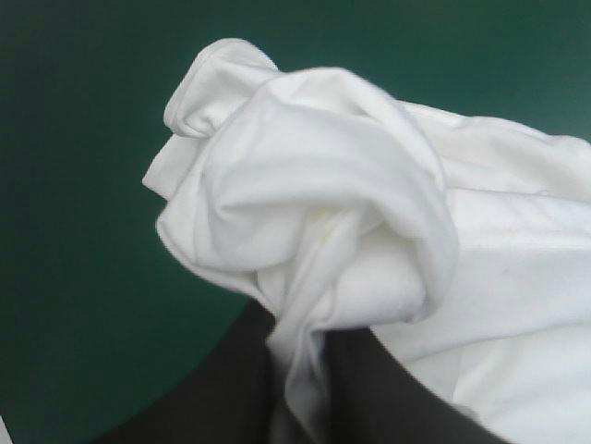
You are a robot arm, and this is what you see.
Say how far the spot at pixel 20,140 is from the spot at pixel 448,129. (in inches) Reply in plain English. The 3D distance between the spot at pixel 20,140 and the spot at pixel 448,129 comes to 15.4 inches.
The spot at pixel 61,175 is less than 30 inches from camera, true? Yes
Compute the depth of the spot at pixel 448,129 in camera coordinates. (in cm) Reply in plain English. From where the picture was taken, the spot at pixel 448,129 is about 25.0 centimetres away.
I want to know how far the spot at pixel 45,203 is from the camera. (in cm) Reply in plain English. In camera coordinates, the spot at pixel 45,203 has a depth of 40.6 centimetres.
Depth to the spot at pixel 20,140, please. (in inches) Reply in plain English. Measured from the camera, the spot at pixel 20,140 is 17.2 inches away.
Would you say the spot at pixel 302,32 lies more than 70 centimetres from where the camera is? No
